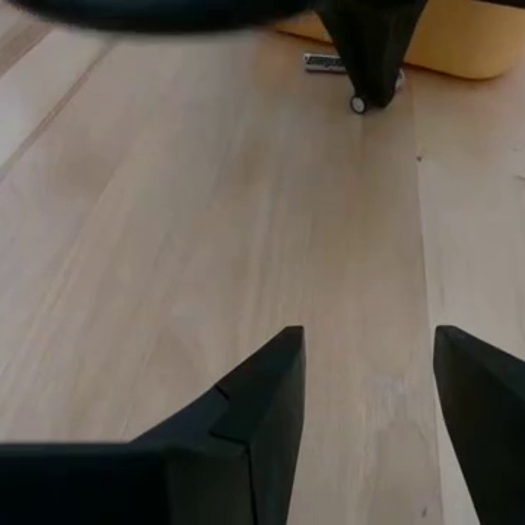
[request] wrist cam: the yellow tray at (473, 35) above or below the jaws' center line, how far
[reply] 0.08 m up.
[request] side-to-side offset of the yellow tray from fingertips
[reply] From here, 0.07 m right.
